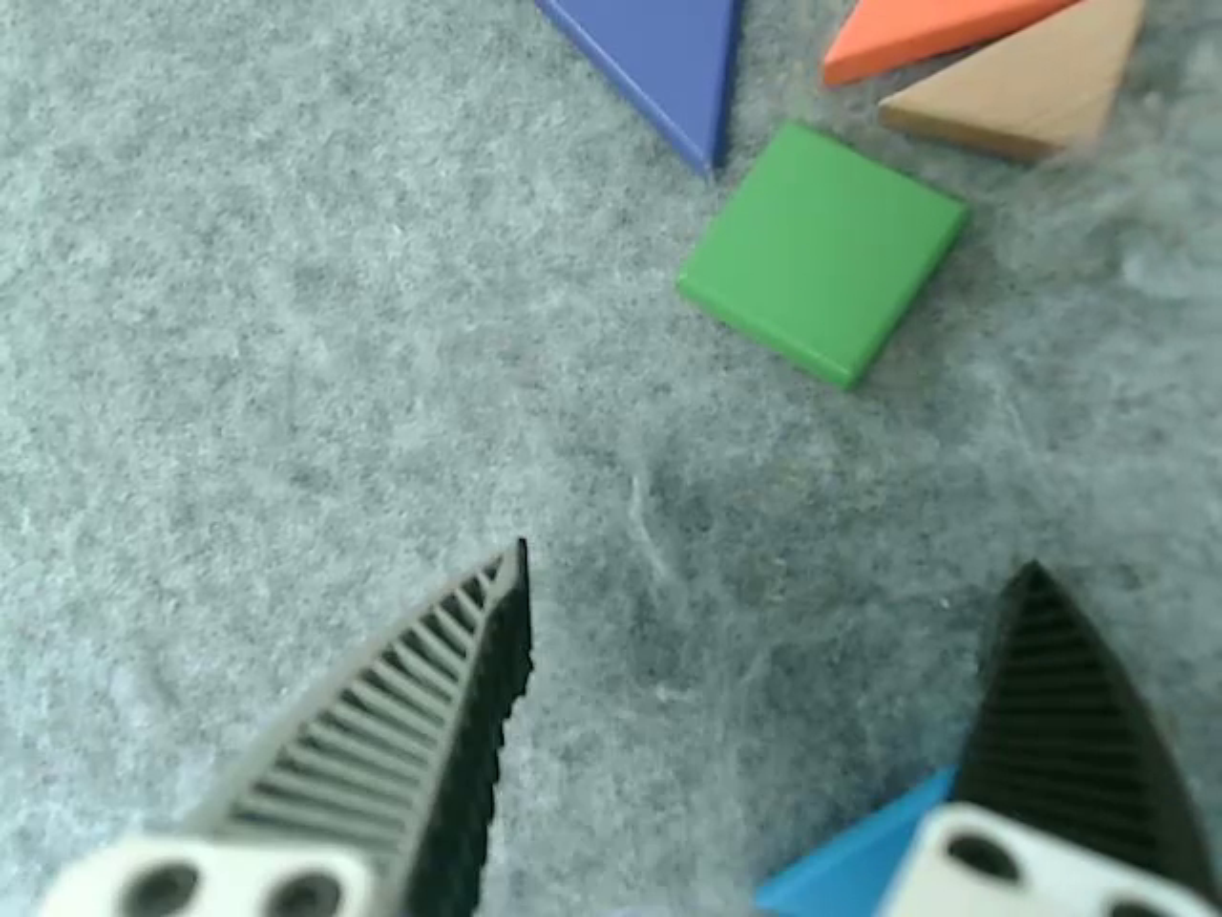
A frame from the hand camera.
- Imagine looking back at the camera from the far side of the scene. Would the tan triangle at (1033, 96) be on your right or left compared to the green square?
- Left
- If the photo were flipped upside down, which of the tan triangle at (1033, 96) or the green square would end up nearer the top edge?
- The green square
- Which side edge of the image is the green square not nearer to than the tan triangle at (1033, 96), left or right?
- Right
